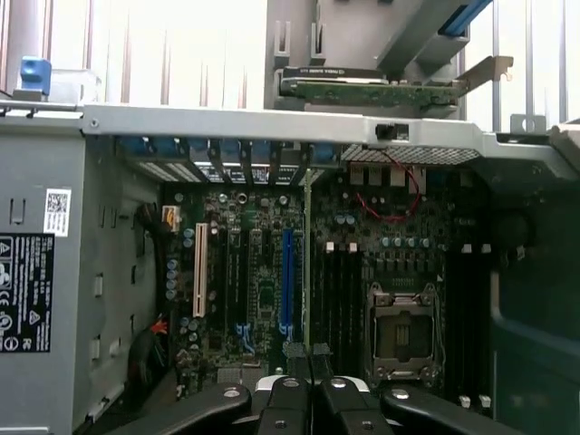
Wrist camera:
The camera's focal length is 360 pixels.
Depth estimate for the spot at pixel (242, 276), please. I need it in inches. 13.5
ok so the spot at pixel (507, 113) and the spot at pixel (183, 320), which one is further away from the camera in this shot spot at pixel (507, 113)
Find the real distance, not the image one, between the spot at pixel (104, 336) and the spot at pixel (242, 276). I need it in inches. 5.4
